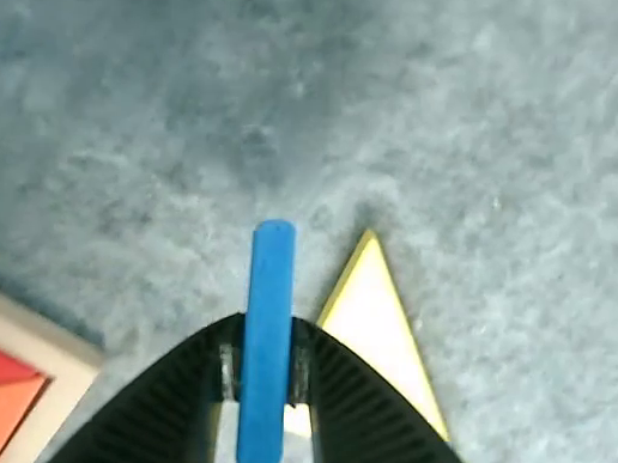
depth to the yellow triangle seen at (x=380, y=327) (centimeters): 16.8
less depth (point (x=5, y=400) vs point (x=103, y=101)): point (x=103, y=101)
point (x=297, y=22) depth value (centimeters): 13.5
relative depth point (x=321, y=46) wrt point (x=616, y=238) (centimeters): -2.2
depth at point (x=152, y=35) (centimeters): 13.5
